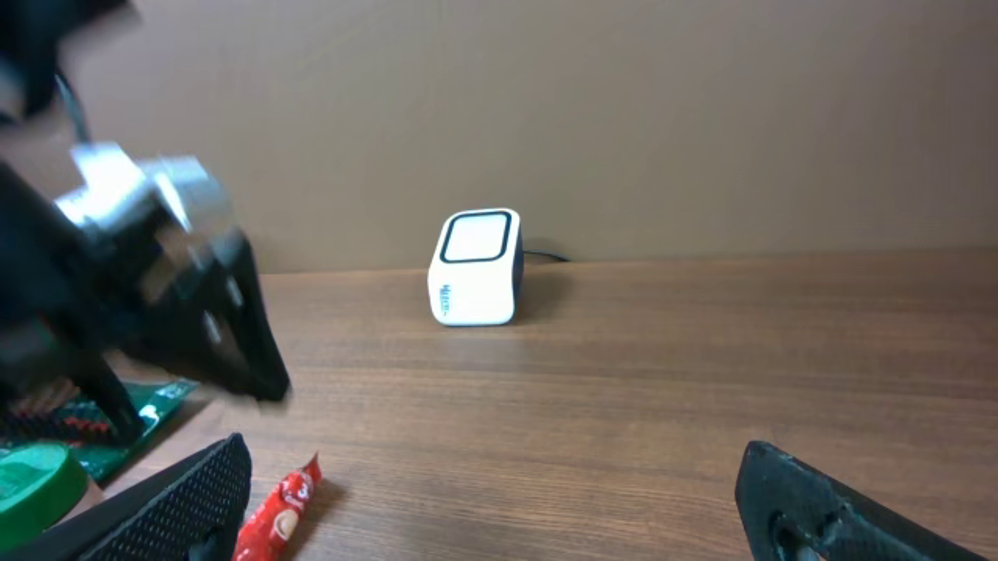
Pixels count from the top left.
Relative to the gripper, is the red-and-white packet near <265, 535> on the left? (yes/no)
Yes
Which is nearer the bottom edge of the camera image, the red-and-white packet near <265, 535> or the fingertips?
The red-and-white packet near <265, 535>
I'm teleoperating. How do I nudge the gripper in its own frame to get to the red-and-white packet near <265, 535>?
Left: 5.4 inches, down: 7.5 inches, forward: 5.3 inches
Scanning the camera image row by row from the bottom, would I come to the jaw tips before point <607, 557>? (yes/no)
No
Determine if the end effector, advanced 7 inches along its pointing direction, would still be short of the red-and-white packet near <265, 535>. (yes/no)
No
